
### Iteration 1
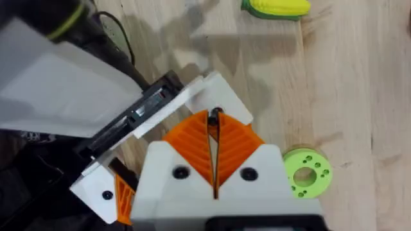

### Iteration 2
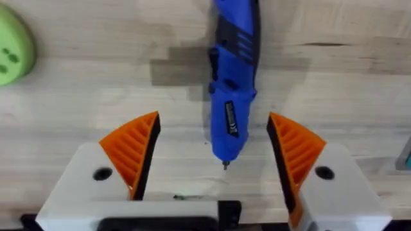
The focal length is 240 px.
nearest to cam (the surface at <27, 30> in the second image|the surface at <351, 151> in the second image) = The surface at <27, 30> in the second image
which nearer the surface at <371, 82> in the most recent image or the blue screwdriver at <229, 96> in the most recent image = The blue screwdriver at <229, 96> in the most recent image

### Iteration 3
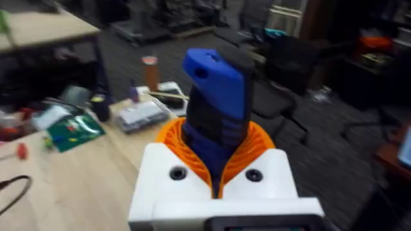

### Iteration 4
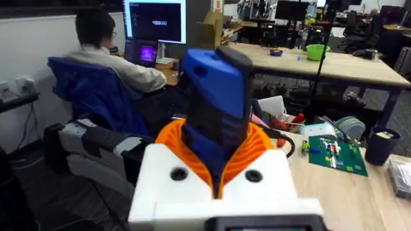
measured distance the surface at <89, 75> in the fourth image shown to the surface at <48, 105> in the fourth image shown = 46.6 inches
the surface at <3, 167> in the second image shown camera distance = 13.1 inches
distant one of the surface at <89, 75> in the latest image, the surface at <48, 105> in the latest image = The surface at <48, 105> in the latest image
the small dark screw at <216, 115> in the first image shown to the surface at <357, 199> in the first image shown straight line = 14.8 inches
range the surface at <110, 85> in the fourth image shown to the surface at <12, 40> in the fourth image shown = 46.1 inches
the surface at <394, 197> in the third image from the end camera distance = 17.4 inches
